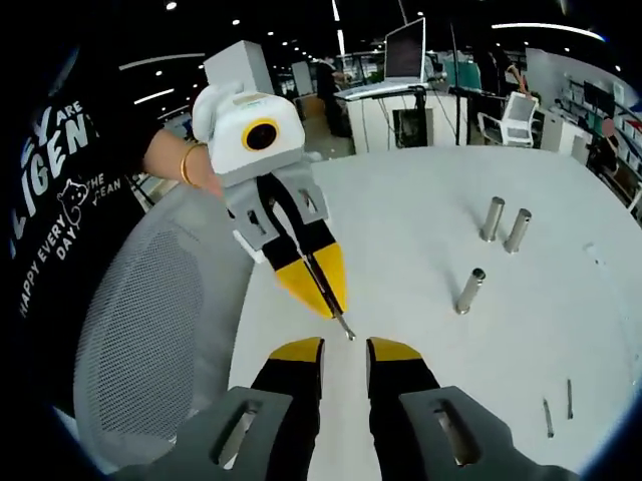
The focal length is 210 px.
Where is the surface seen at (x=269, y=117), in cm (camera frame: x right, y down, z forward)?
(-4.2, -8.0, 11.3)

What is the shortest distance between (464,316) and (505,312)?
0.053 m

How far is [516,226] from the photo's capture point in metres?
0.197

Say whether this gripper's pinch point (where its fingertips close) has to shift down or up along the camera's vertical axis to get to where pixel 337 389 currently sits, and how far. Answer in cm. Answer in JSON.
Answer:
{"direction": "down", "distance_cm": 7.2}

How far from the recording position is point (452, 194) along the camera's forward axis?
33.2cm

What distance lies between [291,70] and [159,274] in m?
4.778

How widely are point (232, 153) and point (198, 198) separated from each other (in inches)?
8.37

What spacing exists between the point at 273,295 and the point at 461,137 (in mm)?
2287

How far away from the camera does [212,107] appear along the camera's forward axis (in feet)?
0.350

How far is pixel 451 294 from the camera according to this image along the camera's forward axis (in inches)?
8.11

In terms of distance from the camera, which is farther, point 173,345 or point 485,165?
point 485,165

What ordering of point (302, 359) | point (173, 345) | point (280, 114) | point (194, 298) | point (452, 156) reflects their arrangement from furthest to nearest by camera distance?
point (452, 156) > point (194, 298) > point (173, 345) > point (280, 114) > point (302, 359)

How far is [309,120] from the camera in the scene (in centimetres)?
417.8

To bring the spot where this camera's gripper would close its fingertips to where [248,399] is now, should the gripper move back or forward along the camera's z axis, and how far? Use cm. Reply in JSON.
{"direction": "back", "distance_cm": 7.3}

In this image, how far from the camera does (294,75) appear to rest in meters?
3.327

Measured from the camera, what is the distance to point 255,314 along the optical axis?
240 mm

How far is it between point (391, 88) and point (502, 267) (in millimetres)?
531

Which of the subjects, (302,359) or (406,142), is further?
(406,142)

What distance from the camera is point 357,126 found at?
1.725 meters

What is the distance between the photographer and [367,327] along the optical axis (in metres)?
0.204

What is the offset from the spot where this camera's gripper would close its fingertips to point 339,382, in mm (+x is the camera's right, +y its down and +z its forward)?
(0, 67, 41)

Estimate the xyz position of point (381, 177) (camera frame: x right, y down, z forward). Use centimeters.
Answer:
(9.6, -13.5, 41.3)

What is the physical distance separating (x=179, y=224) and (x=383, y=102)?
1866 mm

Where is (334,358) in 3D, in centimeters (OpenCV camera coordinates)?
(0.0, 11.2, 18.6)

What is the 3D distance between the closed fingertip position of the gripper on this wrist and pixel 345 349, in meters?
0.078

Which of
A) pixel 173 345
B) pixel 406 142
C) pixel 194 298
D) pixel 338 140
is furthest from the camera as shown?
pixel 338 140
